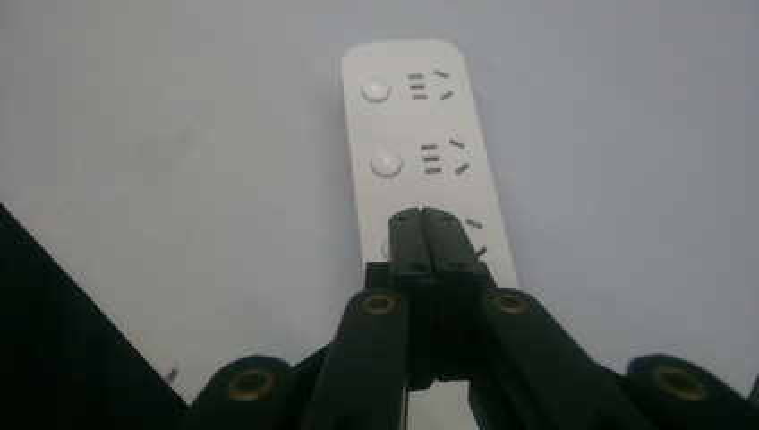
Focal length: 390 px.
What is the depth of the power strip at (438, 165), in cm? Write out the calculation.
Physical size: about 6.6 cm
Edge pixels: (353, 176), (488, 160)
Apparent size = sqrt((488 - 353)^2 + (176 - 160)^2) = 136 px
Distance from the camera = focal length * physical size / apparent size = 390 * 6.6 / 136 = 18.9 cm
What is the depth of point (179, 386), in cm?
17.9
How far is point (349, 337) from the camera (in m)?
0.062
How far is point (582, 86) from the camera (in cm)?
25.2
